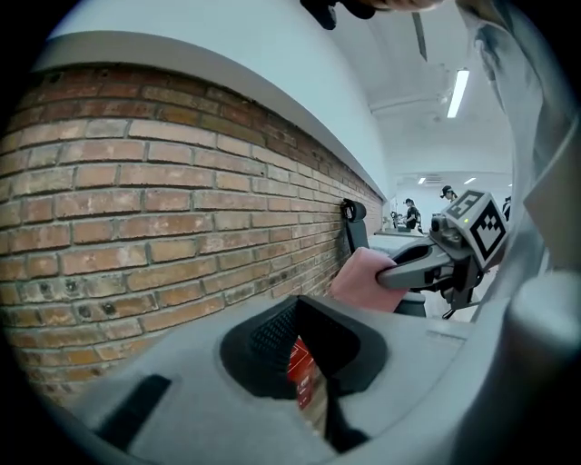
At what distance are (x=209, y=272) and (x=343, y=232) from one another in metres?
0.93

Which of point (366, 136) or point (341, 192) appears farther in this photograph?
point (366, 136)

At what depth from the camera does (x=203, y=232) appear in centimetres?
32.5

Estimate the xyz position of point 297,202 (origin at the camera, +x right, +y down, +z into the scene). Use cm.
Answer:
(2.1, -12.4, 60.2)

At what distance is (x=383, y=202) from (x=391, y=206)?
355 millimetres

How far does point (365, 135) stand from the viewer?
1.07 metres

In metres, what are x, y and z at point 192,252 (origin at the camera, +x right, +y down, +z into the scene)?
(-0.255, 0.057, 0.304)

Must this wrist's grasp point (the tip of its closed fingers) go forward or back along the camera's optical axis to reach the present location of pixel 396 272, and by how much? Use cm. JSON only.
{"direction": "forward", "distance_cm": 4.7}

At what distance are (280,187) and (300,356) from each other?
0.65 m

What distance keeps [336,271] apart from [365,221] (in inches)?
36.86

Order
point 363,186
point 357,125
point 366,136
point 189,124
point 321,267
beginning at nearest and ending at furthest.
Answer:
point 189,124 < point 321,267 < point 357,125 < point 366,136 < point 363,186

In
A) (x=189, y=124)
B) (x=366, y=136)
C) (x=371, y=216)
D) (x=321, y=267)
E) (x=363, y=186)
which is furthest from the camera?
(x=371, y=216)

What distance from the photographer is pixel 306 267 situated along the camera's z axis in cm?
67.5

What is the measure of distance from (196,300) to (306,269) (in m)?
0.50

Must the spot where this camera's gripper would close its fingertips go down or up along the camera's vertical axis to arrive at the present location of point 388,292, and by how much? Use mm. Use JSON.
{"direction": "down", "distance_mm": 41}

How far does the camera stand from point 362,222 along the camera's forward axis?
110.9cm

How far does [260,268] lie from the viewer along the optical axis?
0.47 meters

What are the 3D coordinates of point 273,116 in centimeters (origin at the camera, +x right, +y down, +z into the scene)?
(-7.7, -47.0, 46.5)

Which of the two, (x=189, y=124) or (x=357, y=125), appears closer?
(x=189, y=124)

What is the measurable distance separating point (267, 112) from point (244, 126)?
0.481ft

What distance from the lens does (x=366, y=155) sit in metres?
1.05

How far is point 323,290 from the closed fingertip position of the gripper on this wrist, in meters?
0.81

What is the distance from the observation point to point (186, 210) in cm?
29.0

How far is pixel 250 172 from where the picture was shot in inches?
16.48

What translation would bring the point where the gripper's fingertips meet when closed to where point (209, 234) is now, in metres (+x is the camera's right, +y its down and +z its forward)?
(-0.233, -0.043, 0.227)

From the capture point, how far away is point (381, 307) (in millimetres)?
176
